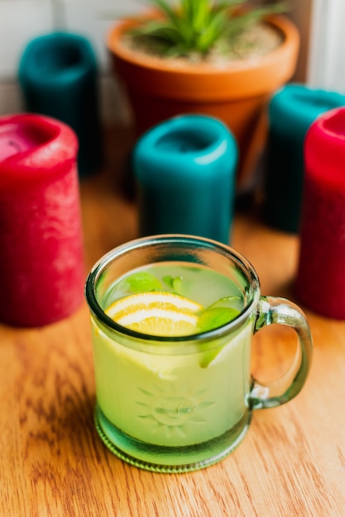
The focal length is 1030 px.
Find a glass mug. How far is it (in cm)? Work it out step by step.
Location: (173, 368)
Edge pixels: (160, 471), (213, 241)
Apparent size = √((213 - 160)² + (471 - 241)²) = 236 px
Actual size ≈ 12.5 cm
Depth = focal length × actual size / apparent size = 1030 × 12.5 / 236 = 54.6 cm
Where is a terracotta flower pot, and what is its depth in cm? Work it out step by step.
Location: (208, 88)
Edge pixels: (117, 75), (269, 97)
Apparent size = √((269 - 117)² + (97 - 75)²) = 154 px
Actual size ≈ 11.1 cm
Depth = focal length × actual size / apparent size = 1030 × 11.1 / 154 = 74.2 cm
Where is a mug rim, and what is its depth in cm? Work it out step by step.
Location: (170, 240)
Edge pixels: (84, 288), (258, 285)
Apparent size = √((258 - 84)² + (288 - 285)²) = 174 px
Actual size ≈ 9.3 cm
Depth = focal length × actual size / apparent size = 1030 × 9.3 / 174 = 55.1 cm
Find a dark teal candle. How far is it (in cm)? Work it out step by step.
Location: (65, 90)
Edge pixels: (44, 35), (97, 169)
Apparent size = √((97 - 44)² + (169 - 35)²) = 144 px
Actual size ≈ 11.2 cm
Depth = focal length × actual size / apparent size = 1030 × 11.2 / 144 = 80.1 cm
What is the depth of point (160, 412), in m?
0.54
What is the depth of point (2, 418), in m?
0.59
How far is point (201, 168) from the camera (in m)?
0.66
